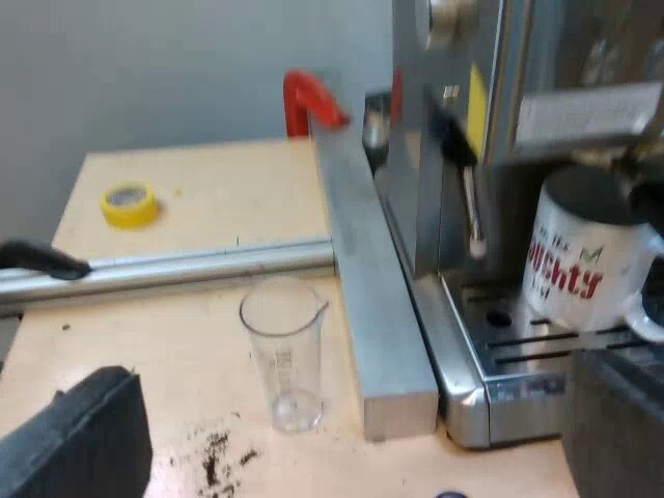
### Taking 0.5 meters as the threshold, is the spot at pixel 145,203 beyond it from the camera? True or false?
True.

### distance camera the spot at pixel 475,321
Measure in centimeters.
46.4

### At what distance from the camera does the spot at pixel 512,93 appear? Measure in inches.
11.3

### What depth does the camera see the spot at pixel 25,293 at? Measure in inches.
22.4

